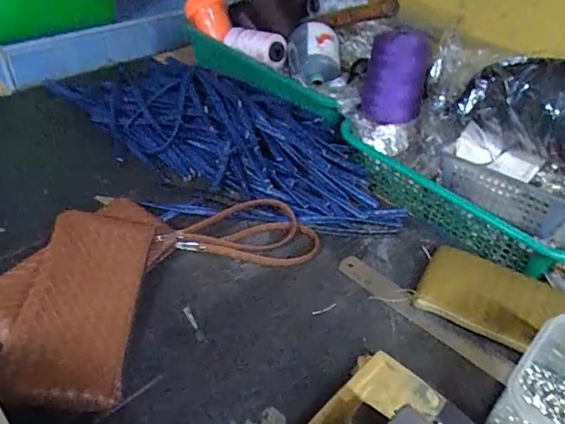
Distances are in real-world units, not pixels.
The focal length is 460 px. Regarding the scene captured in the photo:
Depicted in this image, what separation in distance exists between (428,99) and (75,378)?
0.550m

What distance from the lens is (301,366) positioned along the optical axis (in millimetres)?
458

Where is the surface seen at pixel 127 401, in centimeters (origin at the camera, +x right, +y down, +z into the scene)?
(-13.6, 16.7, 40.1)

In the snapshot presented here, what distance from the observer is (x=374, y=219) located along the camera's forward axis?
0.608 metres

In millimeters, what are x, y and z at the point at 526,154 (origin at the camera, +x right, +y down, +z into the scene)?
(304, -72, 581)

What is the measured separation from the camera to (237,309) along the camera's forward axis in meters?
0.500

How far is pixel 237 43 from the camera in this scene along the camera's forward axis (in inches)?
30.52

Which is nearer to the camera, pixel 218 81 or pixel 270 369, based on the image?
pixel 270 369

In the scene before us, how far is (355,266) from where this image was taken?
550mm

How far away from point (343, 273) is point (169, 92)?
1.222 feet

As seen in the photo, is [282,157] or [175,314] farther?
[282,157]

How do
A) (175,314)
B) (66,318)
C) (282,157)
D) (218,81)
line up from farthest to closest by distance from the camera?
(218,81) → (282,157) → (175,314) → (66,318)

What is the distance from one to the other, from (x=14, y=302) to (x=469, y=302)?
465 millimetres

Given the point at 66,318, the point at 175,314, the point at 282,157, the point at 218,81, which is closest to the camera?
the point at 66,318

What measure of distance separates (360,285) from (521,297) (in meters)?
0.174

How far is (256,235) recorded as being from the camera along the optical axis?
568 mm

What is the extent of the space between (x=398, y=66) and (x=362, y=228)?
8.77 inches

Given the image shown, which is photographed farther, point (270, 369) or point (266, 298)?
point (266, 298)

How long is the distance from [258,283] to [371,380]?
17.1 cm

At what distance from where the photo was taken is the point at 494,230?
1.836ft

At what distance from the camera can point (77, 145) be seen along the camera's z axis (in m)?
0.750

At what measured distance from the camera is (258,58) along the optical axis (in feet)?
2.473

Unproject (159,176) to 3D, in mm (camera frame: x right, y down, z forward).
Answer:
(-175, -50, 650)
